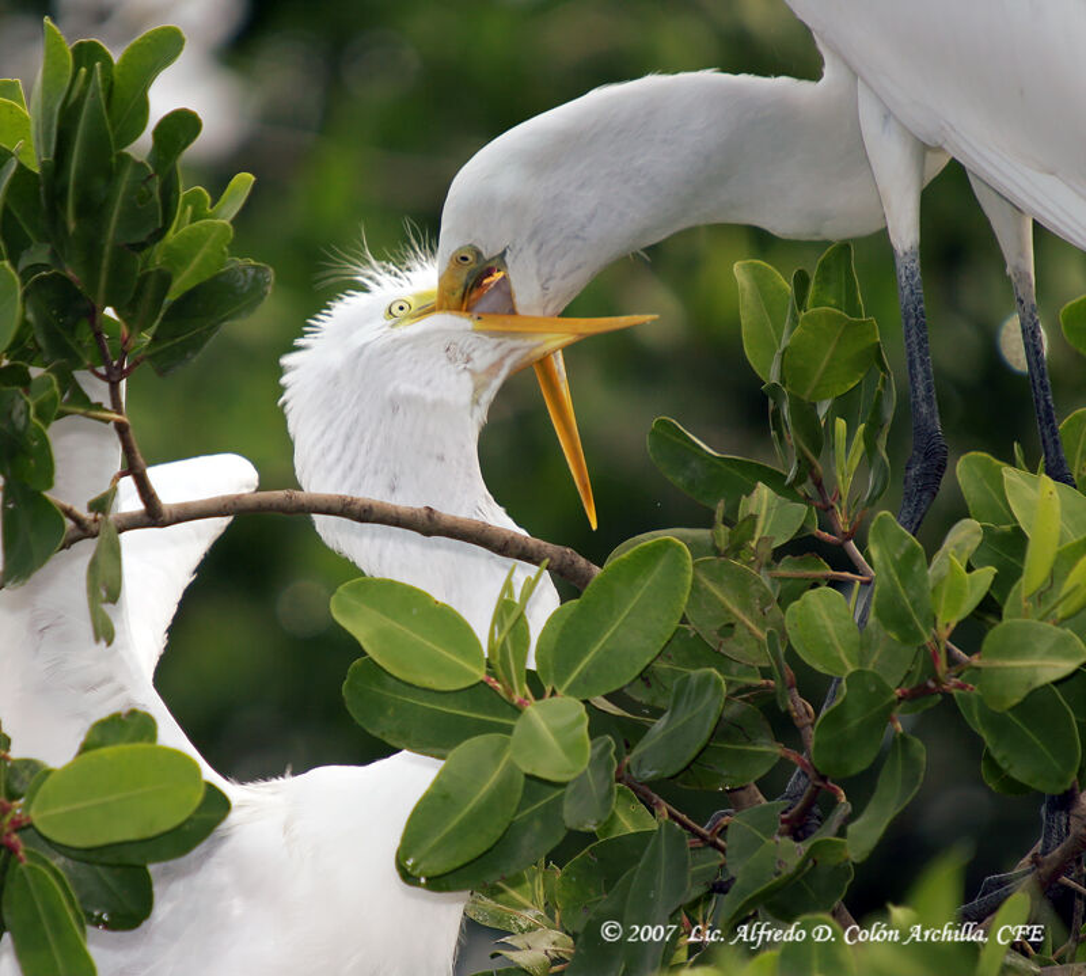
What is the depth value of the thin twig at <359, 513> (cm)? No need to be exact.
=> Around 120 cm.
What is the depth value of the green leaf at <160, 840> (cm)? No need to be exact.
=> Around 112 cm.
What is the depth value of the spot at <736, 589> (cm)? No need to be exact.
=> Around 119 cm.
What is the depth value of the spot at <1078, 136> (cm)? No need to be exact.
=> Around 159 cm.
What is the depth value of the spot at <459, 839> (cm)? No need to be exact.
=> Around 108 cm.
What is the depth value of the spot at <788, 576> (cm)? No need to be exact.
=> Around 124 cm.
